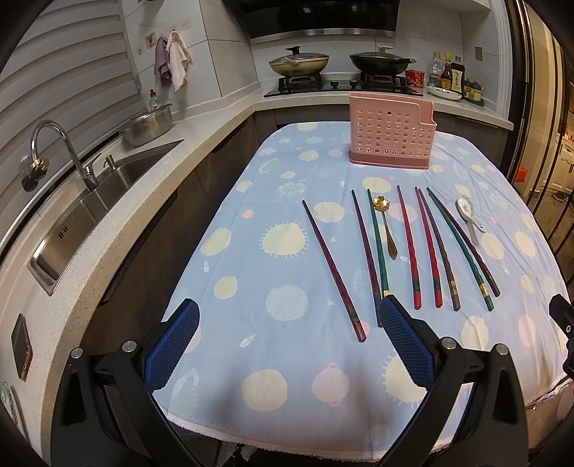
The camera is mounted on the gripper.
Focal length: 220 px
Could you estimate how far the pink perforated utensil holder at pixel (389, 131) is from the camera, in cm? 36.5
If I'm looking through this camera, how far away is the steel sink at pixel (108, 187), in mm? 608
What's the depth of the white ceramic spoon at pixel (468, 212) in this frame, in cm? 28.9
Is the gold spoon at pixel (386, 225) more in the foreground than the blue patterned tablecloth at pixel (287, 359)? no
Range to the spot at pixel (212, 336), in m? 0.220
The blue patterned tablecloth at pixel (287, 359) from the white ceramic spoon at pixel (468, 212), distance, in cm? 36.8
